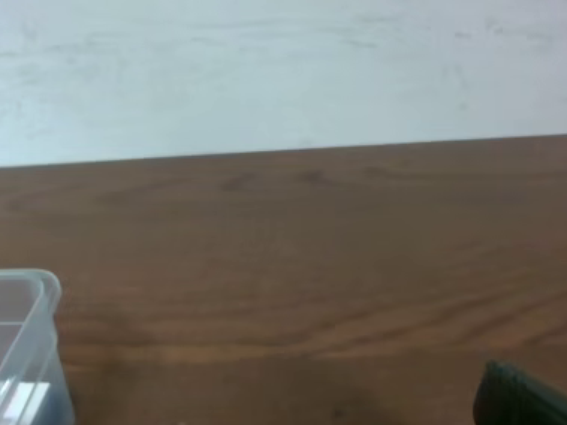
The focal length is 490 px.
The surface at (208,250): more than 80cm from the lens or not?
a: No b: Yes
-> a
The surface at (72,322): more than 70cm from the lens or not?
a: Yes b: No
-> b
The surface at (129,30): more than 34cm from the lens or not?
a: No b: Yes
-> b
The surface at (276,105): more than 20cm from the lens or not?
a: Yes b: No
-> a
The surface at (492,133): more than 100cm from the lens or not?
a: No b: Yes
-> a
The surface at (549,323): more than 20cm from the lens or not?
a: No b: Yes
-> b
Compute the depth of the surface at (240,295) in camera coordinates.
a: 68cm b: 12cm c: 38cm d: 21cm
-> c
